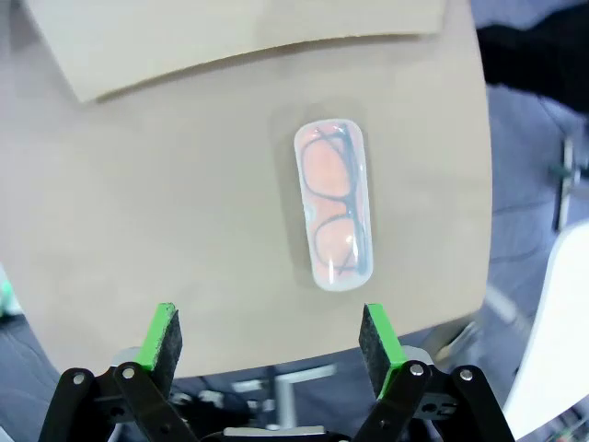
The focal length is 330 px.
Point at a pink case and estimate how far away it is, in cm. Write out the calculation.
Pixel: (333, 203)
Edges: (303, 209), (368, 201)
Span in pixels = sqrt((368 - 303)**2 + (209 - 201)**2) = 65 px
Real span ~ 6.5 cm
Depth = focal length * real span / span in pixels = 330 * 6.5 / 65 = 33.0 cm
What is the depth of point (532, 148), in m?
1.284
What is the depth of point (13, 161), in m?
0.265
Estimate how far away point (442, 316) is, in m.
0.387
